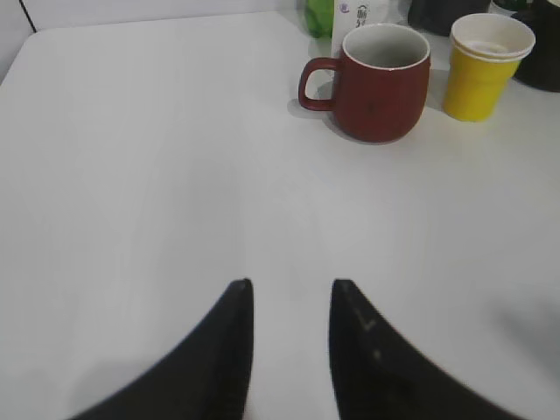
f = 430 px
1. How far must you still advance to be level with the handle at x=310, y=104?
That'd be 33 centimeters.
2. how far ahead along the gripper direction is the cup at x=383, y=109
28 centimeters along the approach axis.
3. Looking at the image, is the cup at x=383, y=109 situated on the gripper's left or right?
The answer is right.
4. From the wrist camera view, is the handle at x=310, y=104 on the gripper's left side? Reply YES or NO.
NO.
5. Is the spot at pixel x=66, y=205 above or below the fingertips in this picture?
In the picture, the spot at pixel x=66, y=205 is above the fingertips.
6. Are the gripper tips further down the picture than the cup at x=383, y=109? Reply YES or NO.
YES.
